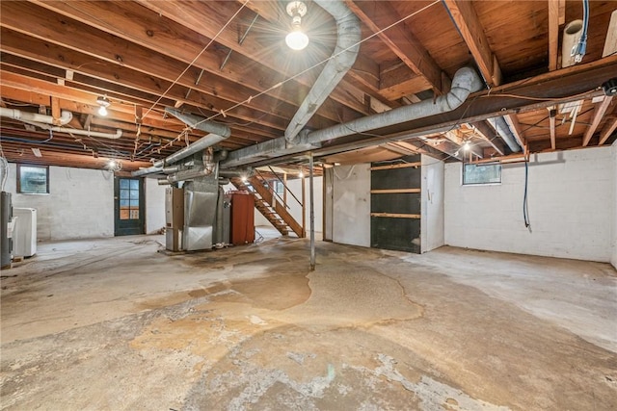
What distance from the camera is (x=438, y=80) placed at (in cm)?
209

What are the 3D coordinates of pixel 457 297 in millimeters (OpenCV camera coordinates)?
(1636, 1016, 2721)

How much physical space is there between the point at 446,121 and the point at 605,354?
2.14 metres

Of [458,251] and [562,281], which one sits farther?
[458,251]

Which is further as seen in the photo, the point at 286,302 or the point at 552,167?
the point at 552,167

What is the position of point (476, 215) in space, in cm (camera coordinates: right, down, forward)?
(380, 22, 559)

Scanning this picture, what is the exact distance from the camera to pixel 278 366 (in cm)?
157

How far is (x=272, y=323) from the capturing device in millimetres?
2107

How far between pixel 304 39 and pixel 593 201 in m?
6.02

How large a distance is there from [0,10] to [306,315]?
2964 millimetres

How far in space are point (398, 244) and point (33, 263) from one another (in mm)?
6728

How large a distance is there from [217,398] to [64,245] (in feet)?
23.4

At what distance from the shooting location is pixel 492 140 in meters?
4.16

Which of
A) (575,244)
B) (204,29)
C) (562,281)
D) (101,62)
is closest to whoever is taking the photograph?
(204,29)

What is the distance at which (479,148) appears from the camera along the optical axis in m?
5.36

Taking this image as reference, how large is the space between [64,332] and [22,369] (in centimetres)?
46

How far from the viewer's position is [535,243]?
4941mm

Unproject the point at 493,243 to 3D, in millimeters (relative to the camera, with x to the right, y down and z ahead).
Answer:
(4011, 817, 5383)

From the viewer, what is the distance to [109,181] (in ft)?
25.3

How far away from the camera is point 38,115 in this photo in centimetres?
284

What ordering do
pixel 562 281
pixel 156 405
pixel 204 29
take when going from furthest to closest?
pixel 562 281
pixel 204 29
pixel 156 405

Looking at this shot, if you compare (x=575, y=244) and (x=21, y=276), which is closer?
(x=21, y=276)

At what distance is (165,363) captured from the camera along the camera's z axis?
5.22ft
